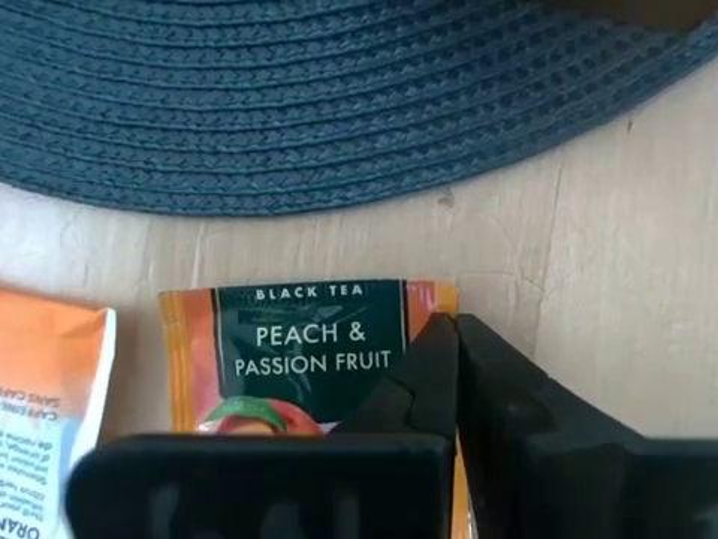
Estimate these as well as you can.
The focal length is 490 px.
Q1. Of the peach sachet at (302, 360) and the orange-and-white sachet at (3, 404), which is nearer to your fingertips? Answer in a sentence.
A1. That's the peach sachet.

